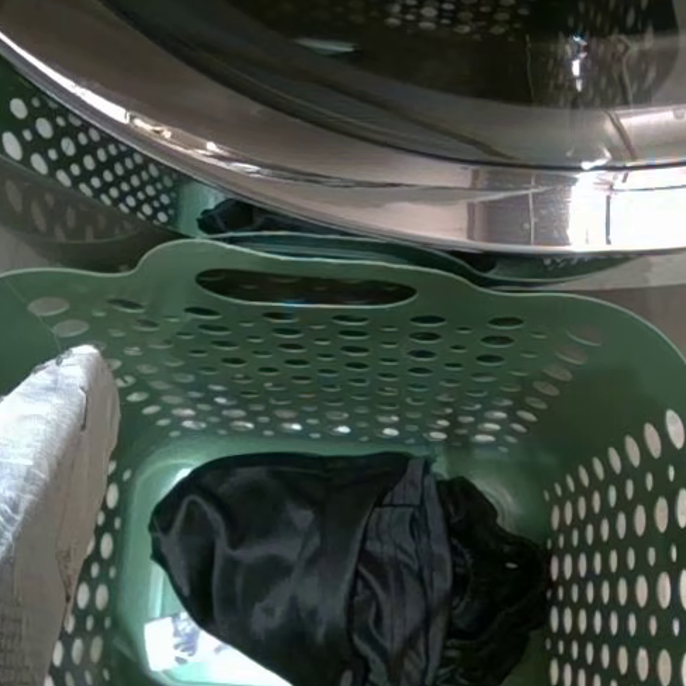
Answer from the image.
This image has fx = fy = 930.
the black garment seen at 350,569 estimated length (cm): 25.8
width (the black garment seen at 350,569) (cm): 17.7
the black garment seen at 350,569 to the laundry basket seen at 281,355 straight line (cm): 15.1
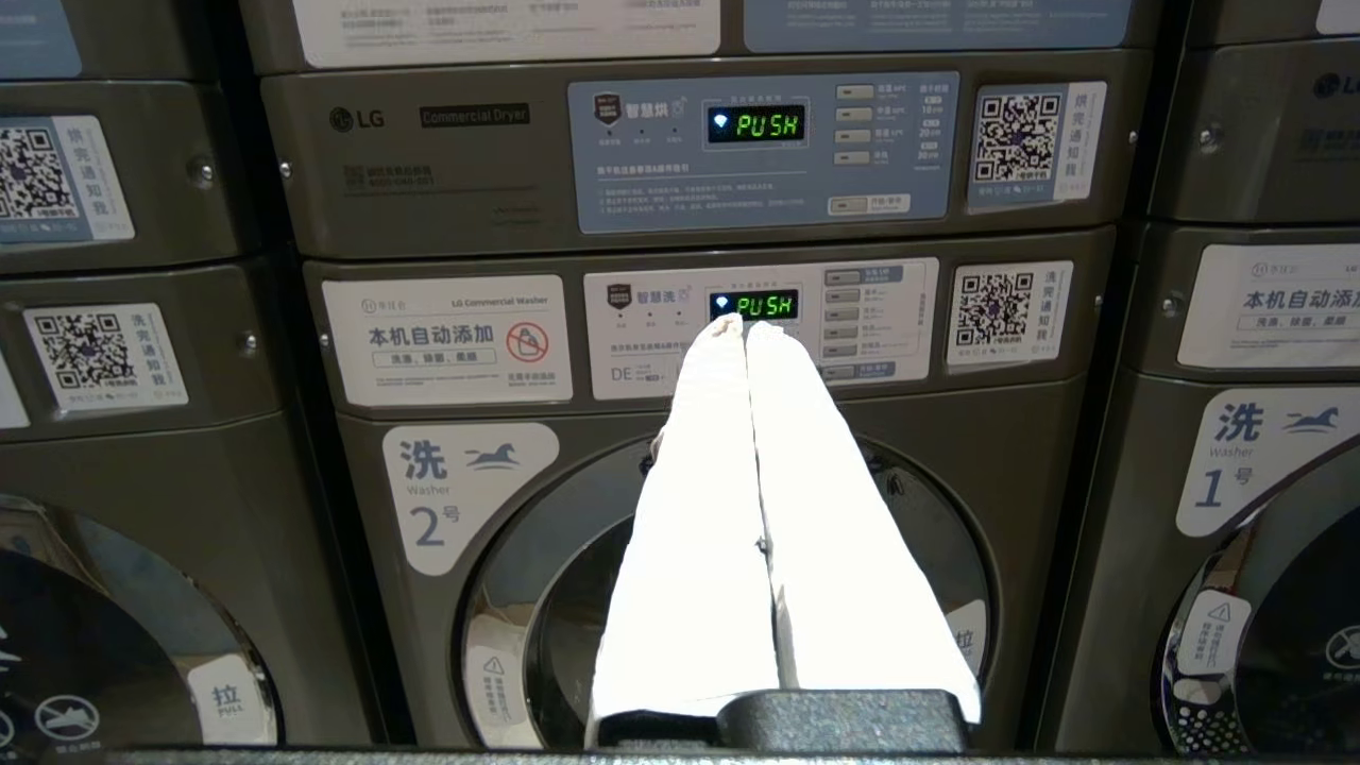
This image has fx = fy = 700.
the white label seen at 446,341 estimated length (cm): 18.7
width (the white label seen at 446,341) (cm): 10.4
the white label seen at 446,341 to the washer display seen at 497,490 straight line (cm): 13.8
